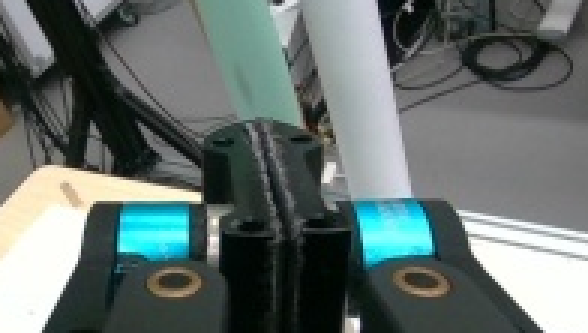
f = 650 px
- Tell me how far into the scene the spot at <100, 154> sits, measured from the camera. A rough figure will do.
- 69 inches
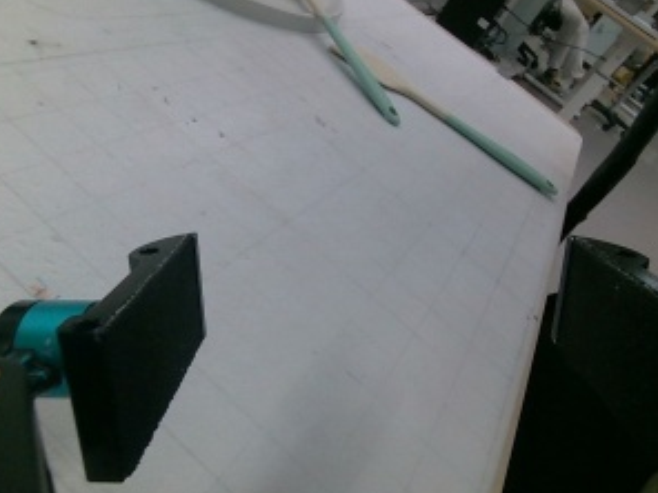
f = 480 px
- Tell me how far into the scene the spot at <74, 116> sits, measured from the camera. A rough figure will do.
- 8 inches
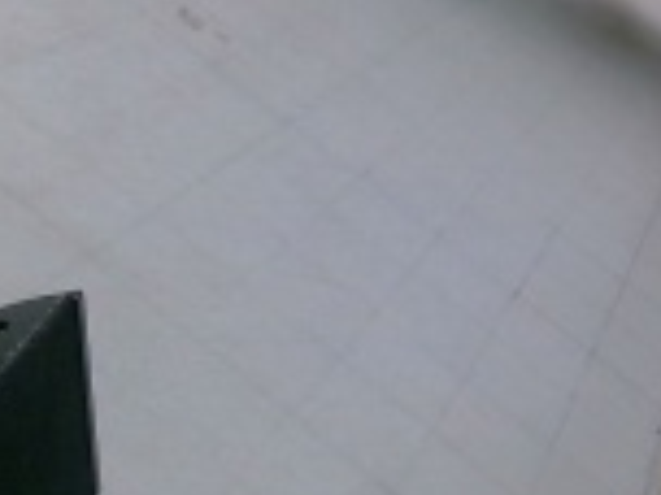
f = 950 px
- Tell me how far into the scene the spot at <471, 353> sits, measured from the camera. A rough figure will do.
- 8 inches
